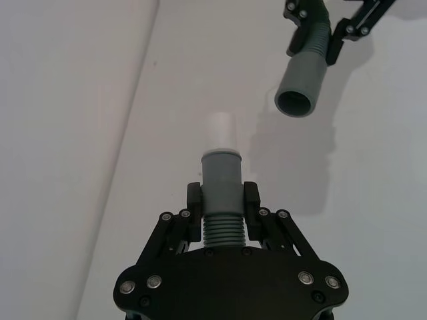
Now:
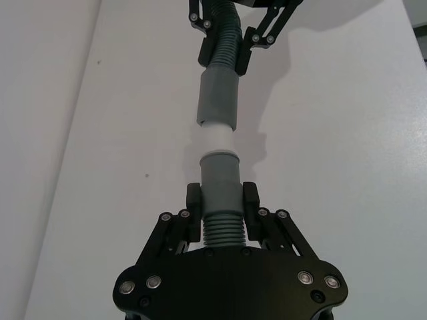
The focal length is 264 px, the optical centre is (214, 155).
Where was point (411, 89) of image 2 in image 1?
out of view
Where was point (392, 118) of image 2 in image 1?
out of view
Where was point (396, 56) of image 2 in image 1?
out of view
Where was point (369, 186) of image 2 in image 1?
out of view
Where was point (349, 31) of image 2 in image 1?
out of view
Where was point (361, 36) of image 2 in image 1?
out of view
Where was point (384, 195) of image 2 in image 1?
out of view
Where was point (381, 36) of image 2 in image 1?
out of view
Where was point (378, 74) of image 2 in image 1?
out of view
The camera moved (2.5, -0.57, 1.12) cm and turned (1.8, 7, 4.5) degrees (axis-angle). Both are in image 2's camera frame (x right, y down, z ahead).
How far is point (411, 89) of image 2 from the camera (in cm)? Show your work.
Match in image 1: out of view, so can't triangulate
Depth by eye ≈ 20.1 cm
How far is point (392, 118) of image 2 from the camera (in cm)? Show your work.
Match in image 1: out of view, so can't triangulate
Depth by eye ≈ 19.7 cm
